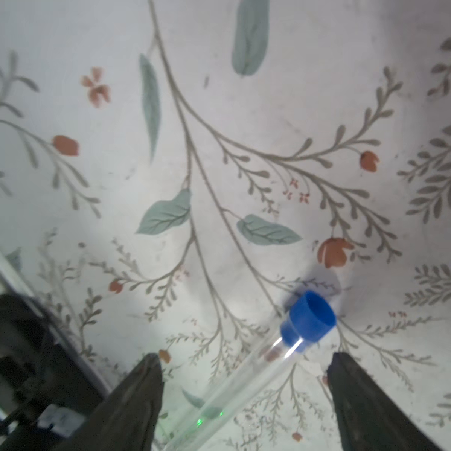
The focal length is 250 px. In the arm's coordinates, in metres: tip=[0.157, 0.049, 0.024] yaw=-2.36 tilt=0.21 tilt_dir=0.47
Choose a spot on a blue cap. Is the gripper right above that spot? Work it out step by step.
Blue cap: pixel (309, 323)
Spot straight below the gripper: (256, 322)
Gap right in the image ≈ 0.022 m
Gap up in the image ≈ 0.016 m
Image right, in the arm's axes = (cos(yaw), sin(yaw)) = (cos(-2.36), sin(-2.36)) = (-0.710, -0.704)
Image up, in the arm's axes = (-sin(yaw), cos(yaw)) = (0.704, -0.710)
Move = gap right × image right + gap up × image up = 0.022 × (-0.710, -0.704) + 0.016 × (0.704, -0.710) = (-0.004, -0.027) m
Goal = tip + move = (0.157, 0.049) + (-0.004, -0.027) = (0.153, 0.022) m
Distance to move = √((-0.004)² + (-0.027)²) = 0.027 m
Lined up (within 0.02 m)? 0.027 ≥ 0.02, so no
